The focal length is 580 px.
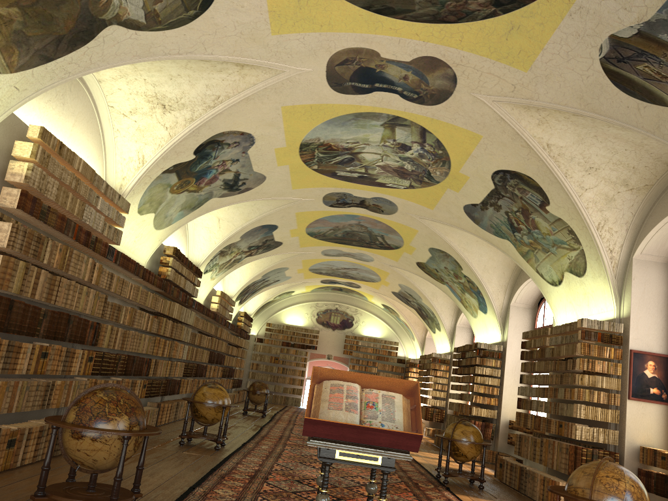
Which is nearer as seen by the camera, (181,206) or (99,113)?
(99,113)

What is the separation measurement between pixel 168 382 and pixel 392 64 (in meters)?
11.6

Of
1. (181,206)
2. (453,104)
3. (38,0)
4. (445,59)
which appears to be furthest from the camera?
(181,206)

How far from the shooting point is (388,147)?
13917 millimetres

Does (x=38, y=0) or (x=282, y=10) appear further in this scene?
(x=282, y=10)

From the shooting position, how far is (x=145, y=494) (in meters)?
7.75

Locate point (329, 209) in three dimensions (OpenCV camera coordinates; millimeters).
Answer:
(-164, -1781, 19434)

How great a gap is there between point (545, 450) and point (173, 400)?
10627mm

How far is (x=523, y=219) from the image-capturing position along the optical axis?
14.2 metres

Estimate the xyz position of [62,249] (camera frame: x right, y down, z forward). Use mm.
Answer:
(-4420, -204, 9410)

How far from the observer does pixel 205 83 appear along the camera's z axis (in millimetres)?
10912

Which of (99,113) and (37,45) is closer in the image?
(37,45)

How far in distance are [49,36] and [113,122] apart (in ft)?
13.7

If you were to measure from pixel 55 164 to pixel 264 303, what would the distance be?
89.1 feet

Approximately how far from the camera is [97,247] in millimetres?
10808

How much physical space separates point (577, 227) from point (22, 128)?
10.8m

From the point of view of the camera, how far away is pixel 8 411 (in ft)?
27.9

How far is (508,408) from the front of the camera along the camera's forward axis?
62.8 ft

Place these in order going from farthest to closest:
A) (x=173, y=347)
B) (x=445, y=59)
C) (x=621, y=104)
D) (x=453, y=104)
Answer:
1. (x=173, y=347)
2. (x=453, y=104)
3. (x=445, y=59)
4. (x=621, y=104)

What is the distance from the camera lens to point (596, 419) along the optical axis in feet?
37.6

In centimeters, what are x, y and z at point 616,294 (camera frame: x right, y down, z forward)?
(601, 69, 1233)

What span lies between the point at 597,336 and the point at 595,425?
7.00ft

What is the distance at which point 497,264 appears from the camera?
19.3 m
